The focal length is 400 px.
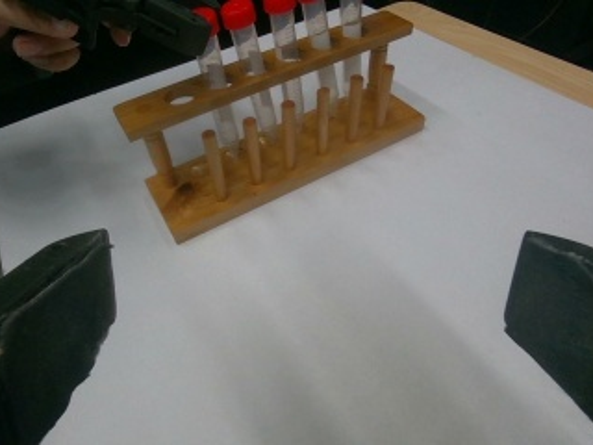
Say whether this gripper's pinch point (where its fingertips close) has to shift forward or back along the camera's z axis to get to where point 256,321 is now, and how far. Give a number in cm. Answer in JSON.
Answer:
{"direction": "forward", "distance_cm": 13.9}

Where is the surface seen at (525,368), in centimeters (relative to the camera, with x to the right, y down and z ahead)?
(12.6, 8.0, 23.1)

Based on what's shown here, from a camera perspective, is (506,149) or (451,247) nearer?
(451,247)

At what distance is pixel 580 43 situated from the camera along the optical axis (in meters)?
1.398

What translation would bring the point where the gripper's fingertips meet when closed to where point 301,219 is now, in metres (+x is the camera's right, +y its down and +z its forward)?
(0.002, -0.009, 0.194)

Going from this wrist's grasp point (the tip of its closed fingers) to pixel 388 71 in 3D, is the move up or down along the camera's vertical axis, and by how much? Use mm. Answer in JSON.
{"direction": "up", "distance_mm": 122}

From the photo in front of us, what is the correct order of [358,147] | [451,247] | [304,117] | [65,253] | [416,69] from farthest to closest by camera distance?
[416,69] > [304,117] > [358,147] > [451,247] > [65,253]

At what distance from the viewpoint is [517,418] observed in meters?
0.214

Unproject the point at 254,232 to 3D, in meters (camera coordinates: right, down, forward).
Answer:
(-0.032, 0.008, 0.300)

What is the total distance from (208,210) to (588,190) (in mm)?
286

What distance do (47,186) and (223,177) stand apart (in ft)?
0.574

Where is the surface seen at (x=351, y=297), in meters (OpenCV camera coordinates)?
(0.035, 0.048, 0.262)

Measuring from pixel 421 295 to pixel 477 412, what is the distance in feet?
0.234

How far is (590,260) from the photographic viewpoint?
0.239 ft

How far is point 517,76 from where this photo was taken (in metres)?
0.423

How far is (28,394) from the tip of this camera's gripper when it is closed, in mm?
72

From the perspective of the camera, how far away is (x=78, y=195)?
0.331m

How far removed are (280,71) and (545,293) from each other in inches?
9.72

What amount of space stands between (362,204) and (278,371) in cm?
14.4

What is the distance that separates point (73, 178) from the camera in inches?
13.61

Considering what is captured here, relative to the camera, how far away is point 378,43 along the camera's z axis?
0.319m

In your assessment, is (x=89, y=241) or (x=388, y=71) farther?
(x=388, y=71)

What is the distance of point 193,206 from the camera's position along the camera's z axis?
29.9 centimetres

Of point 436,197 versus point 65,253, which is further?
point 436,197

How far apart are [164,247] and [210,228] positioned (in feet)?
0.120

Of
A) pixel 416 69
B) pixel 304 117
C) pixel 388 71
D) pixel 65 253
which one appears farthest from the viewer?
pixel 416 69

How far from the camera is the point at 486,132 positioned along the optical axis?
0.367 meters
